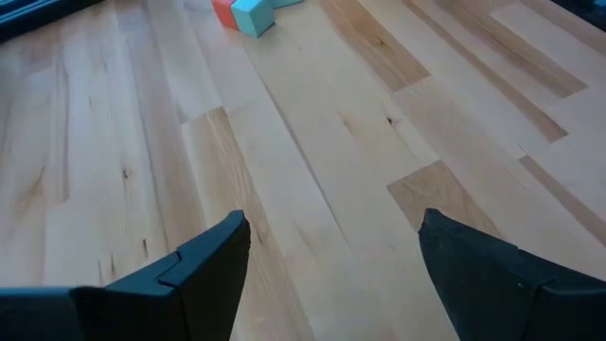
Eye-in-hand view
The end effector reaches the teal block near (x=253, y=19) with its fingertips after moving 7 cm left, 10 cm up and 26 cm forward.
